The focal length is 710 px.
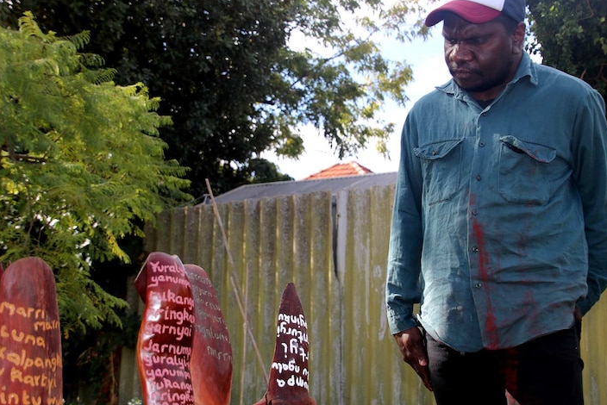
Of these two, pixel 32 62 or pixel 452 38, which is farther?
pixel 32 62

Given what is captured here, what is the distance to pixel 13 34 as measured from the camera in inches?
172

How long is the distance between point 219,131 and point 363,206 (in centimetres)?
325

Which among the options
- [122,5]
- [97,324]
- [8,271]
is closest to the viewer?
[8,271]

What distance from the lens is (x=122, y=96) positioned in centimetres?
488

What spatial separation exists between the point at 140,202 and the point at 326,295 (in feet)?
5.32

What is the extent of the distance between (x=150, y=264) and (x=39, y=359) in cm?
42

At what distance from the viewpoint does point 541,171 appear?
186 centimetres

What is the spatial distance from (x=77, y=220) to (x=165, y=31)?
112 inches

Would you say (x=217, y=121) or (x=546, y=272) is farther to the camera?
(x=217, y=121)

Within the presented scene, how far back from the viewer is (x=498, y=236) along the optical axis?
6.04 feet

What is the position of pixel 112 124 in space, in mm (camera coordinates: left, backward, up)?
(1265, -4689, 517)

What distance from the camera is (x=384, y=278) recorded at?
212 inches

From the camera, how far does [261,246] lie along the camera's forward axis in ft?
19.9

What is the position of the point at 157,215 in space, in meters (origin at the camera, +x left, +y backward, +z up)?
(1.38, -6.69, -0.13)

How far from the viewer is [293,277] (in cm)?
587

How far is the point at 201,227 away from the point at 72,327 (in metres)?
1.42

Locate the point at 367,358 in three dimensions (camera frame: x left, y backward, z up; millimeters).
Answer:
(-486, -5386, -1178)

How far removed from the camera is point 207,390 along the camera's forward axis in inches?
86.5

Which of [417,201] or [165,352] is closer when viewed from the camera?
[165,352]

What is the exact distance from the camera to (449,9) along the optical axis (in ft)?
6.32

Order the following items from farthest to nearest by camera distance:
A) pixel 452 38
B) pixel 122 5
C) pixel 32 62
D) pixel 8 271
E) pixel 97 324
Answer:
pixel 122 5
pixel 97 324
pixel 32 62
pixel 452 38
pixel 8 271

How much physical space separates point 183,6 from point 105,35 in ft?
3.41
